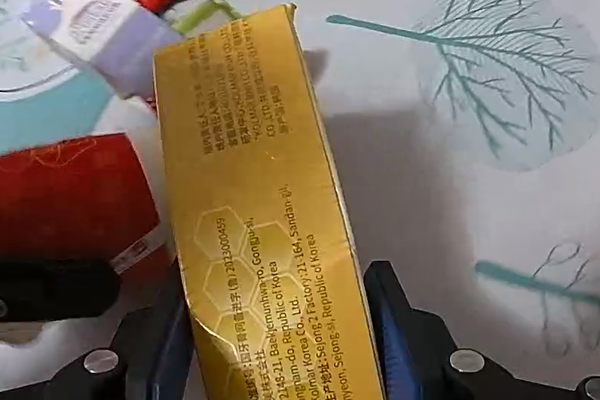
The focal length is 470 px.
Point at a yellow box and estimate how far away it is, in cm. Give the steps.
Pixel: (261, 218)
Edge pixels: (180, 266), (351, 232)
Size in pixels = √((351 - 180)² + (266 - 232)²) = 174 px
True size ≈ 3.9 cm
Depth = focal length · true size / size in pixels = 470 · 3.9 / 174 = 10.5 cm
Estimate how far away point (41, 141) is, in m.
0.218
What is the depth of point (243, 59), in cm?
11.6
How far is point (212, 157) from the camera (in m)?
0.109
